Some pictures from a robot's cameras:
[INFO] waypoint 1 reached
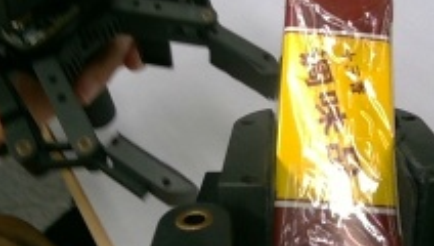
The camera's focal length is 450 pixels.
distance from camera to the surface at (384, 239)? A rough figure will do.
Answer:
8 centimetres.
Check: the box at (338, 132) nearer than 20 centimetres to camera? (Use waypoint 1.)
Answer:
Yes.
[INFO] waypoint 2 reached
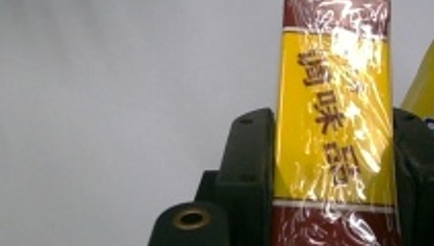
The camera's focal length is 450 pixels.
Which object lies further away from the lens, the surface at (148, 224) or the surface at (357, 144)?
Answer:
The surface at (148, 224).
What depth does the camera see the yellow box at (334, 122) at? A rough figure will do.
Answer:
9 centimetres.
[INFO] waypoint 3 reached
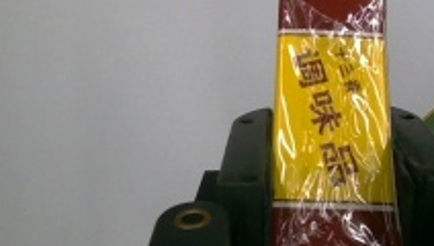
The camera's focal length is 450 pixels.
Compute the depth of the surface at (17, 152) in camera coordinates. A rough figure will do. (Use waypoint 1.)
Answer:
18 centimetres.
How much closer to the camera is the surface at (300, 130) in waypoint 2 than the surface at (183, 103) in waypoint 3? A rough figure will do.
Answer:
19 centimetres.
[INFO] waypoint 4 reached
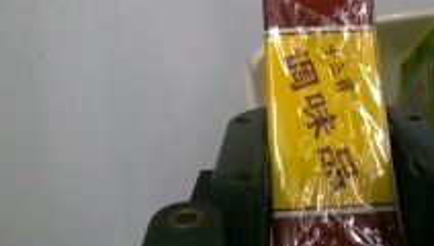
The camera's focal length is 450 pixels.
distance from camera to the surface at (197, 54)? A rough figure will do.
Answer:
23 centimetres.
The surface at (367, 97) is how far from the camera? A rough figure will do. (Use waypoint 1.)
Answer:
9 centimetres.
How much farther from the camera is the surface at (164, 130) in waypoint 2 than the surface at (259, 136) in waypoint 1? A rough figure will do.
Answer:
25 centimetres.
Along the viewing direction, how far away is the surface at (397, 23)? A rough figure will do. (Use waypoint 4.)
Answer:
18 centimetres.
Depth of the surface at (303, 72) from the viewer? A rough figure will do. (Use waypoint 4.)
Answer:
9 centimetres.
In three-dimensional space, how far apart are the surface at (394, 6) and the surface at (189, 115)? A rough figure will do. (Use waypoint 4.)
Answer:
12 centimetres.
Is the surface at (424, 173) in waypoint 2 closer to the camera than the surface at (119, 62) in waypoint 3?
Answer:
Yes.
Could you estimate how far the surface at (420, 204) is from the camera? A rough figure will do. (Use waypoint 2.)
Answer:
7 centimetres.
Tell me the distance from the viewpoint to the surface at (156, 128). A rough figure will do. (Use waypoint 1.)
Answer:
38 centimetres.
